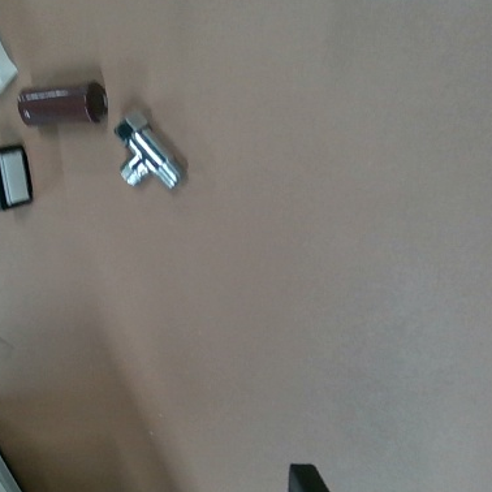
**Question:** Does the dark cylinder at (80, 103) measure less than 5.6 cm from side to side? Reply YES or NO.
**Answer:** YES.

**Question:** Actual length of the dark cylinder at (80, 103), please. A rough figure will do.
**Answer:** Around 7 cm long.

